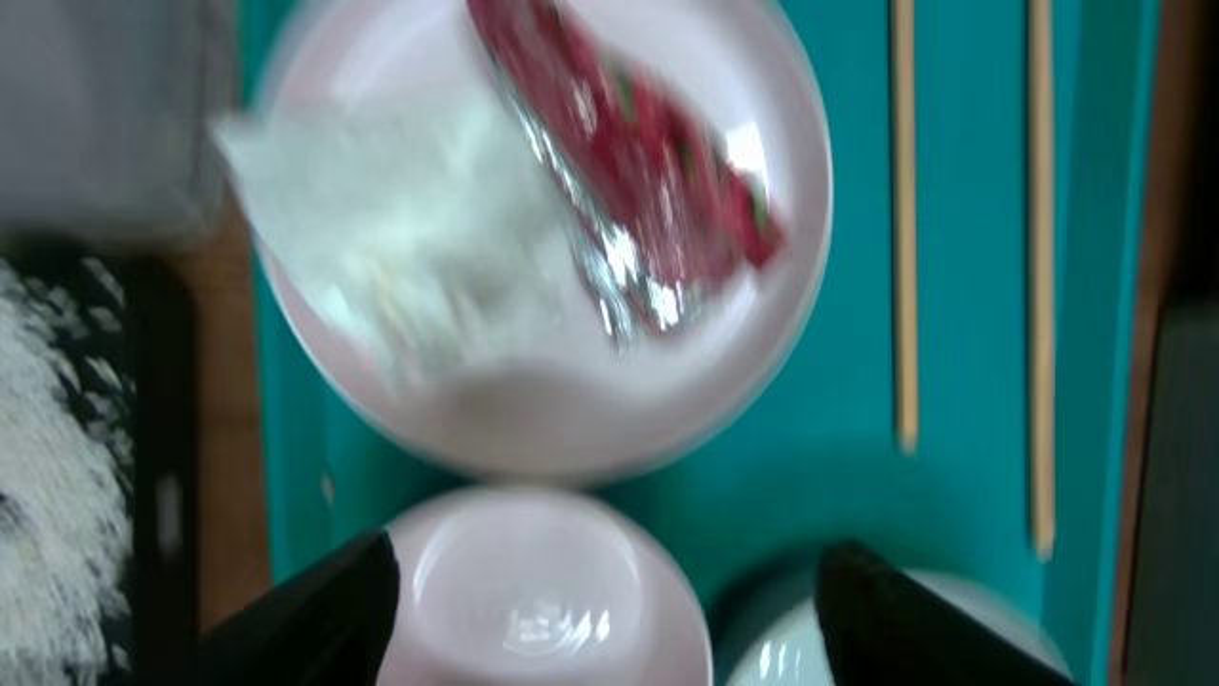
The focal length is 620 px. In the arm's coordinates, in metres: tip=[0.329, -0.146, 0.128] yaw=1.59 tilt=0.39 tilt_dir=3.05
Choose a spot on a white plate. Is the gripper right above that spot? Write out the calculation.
White plate: pixel (585, 416)
Where the gripper would land: (593, 416)
Error right in the image ≈ -0.003 m
Error up in the image ≈ 0.000 m
Image right, in the arm's axes = (cos(yaw), sin(yaw)) = (cos(1.59), sin(1.59)) = (-0.019, 1.000)
Image up, in the arm's axes = (-sin(yaw), cos(yaw)) = (-1.000, -0.019)
Move = error right · image right + error up · image up = -0.003 · (-0.019, 1.000) + 0.000 · (-1.000, -0.019) = (0.000, -0.003) m
New position = tip + move = (0.329, -0.146) + (0.000, -0.003) = (0.329, -0.149) m
Distance to move = √(0.000² + (-0.003)²) = 0.003 m
Lined up (within 0.02 m)? 0.003 < 0.02, so yes
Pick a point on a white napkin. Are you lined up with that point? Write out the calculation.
White napkin: pixel (408, 212)
Where the gripper would land: (593, 416)
Error right in the image ≈ -0.062 m
Error up in the image ≈ 0.069 m
Image right, in the arm's axes = (cos(yaw), sin(yaw)) = (cos(1.59), sin(1.59)) = (-0.019, 1.000)
Image up, in the arm's axes = (-sin(yaw), cos(yaw)) = (-1.000, -0.019)
Move = error right · image right + error up · image up = -0.062 · (-0.019, 1.000) + 0.069 · (-1.000, -0.019) = (-0.068, -0.063) m
New position = tip + move = (0.329, -0.146) + (-0.068, -0.063) = (0.261, -0.209) m
Distance to move = √((-0.068)² + (-0.063)²) = 0.093 m
Lined up (within 0.02 m)? 0.093 ≥ 0.02, so no
